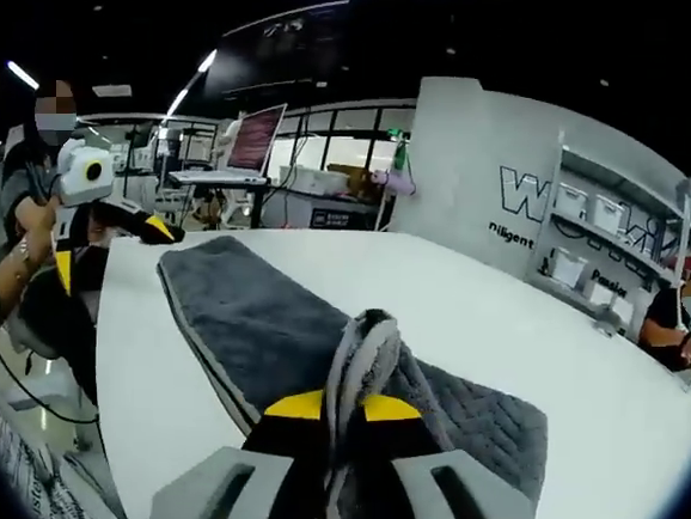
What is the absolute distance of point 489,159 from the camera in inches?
88.68

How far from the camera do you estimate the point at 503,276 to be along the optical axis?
868 mm

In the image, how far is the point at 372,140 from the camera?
3.761 meters

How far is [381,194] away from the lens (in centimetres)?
273.3

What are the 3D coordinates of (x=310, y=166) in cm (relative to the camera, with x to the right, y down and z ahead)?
(-68.9, -183.5, 471.5)

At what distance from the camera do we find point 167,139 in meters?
4.836

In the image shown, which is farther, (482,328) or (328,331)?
(482,328)

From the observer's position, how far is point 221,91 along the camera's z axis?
704 mm

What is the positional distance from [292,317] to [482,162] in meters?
2.792

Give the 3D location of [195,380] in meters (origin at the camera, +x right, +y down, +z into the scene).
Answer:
(-0.122, 0.097, 0.161)

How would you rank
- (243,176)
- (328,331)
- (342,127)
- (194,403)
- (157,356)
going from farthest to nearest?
(342,127) → (243,176) → (328,331) → (157,356) → (194,403)

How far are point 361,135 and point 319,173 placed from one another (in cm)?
209.1

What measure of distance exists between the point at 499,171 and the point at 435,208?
0.855m

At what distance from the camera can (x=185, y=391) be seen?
0.147 metres

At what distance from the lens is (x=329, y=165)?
11.098 ft

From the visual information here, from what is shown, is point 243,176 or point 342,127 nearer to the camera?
point 243,176

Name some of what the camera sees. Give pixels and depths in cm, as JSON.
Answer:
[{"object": "towel", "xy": [270, 323], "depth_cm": 23.7}, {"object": "monitor", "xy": [258, 138], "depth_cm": 71.9}]

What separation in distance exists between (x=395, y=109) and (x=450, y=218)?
2142mm
